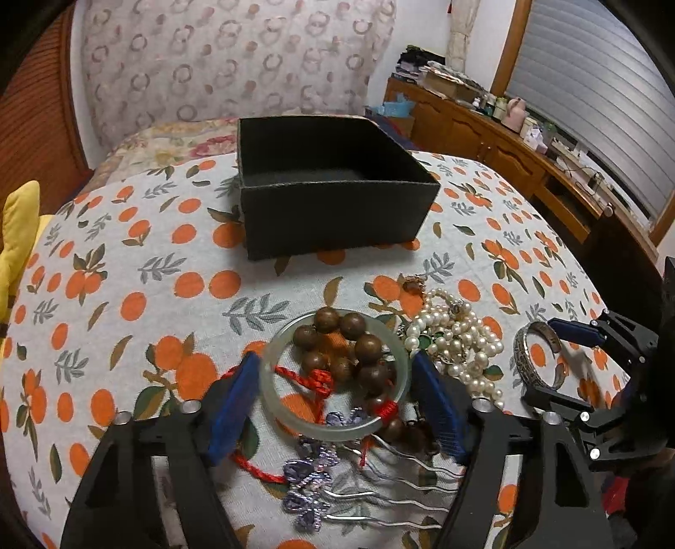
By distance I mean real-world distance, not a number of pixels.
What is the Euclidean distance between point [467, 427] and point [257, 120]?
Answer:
about 252mm
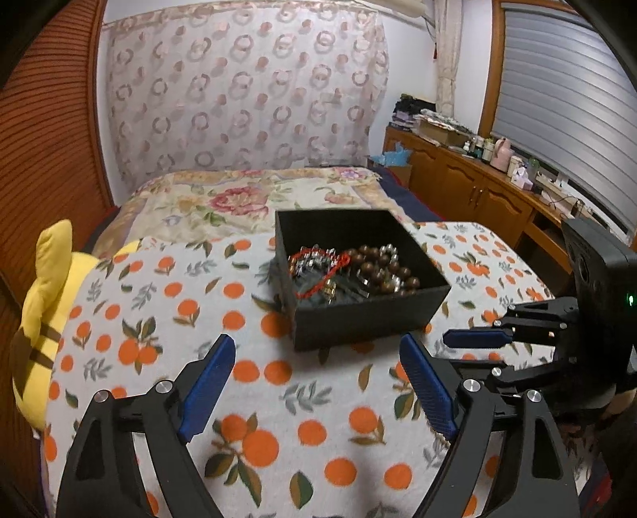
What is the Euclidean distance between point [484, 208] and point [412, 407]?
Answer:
about 1486mm
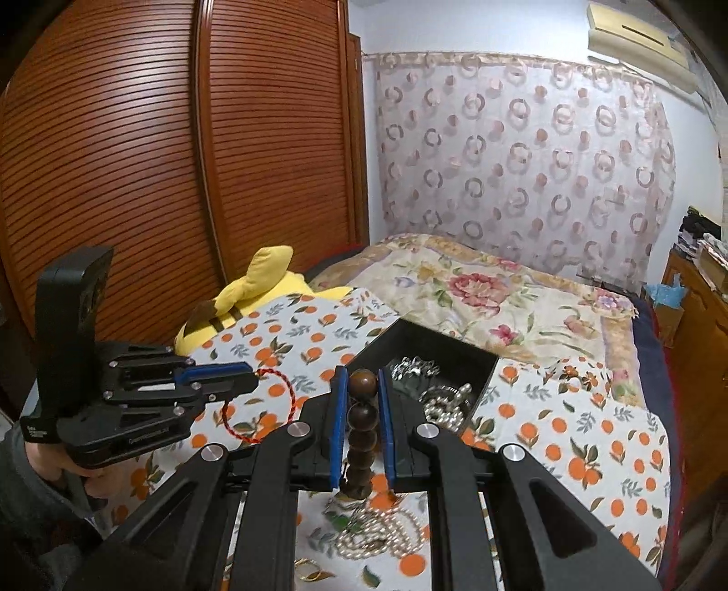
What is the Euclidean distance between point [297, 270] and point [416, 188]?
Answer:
about 1367mm
